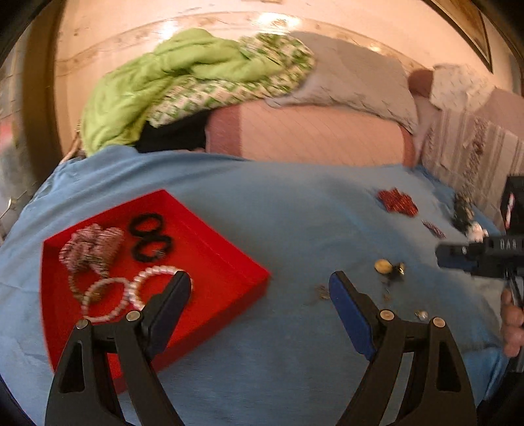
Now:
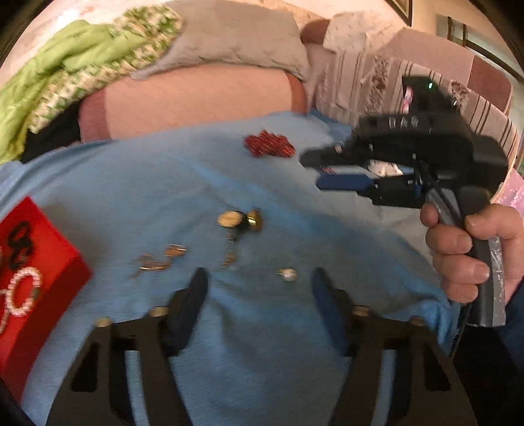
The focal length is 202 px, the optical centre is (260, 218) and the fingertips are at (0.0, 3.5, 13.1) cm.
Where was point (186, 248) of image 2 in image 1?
[355, 285]
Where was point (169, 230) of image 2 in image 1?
[340, 267]
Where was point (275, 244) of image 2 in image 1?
[413, 291]
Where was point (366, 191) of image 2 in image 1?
[470, 269]
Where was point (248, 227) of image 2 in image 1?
[396, 276]
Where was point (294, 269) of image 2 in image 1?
[426, 312]
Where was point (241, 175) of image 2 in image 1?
[382, 227]
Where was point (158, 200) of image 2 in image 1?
[318, 235]
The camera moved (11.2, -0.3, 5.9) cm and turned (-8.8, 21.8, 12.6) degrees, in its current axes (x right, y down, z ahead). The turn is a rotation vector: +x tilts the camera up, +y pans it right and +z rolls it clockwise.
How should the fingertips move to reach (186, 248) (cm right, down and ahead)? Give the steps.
Same point in image 1: (355, 285)
Lens distortion: too large to triangulate
Depth ≈ 19.4 cm
Right of the camera ≈ -7.5 cm
Down from the camera ≈ 3.0 cm
From the fingertips = (right, down, depth) − fingertips = (-7.5, 3.0, 19.4) − (0.0, 3.5, 13.1) = (-7.5, -0.5, 6.3) cm
Between the fingers? no
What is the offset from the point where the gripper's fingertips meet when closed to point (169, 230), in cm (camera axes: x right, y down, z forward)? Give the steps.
Same point in image 1: (340, 267)
Lens distortion: too large to triangulate
Depth ≈ 20.8 cm
Right of the camera ≈ -10.2 cm
Down from the camera ≈ 1.3 cm
From the fingertips = (right, down, depth) − fingertips = (-10.2, 1.3, 20.8) − (0.0, 3.5, 13.1) = (-10.2, -2.2, 7.7) cm
Between the fingers? no
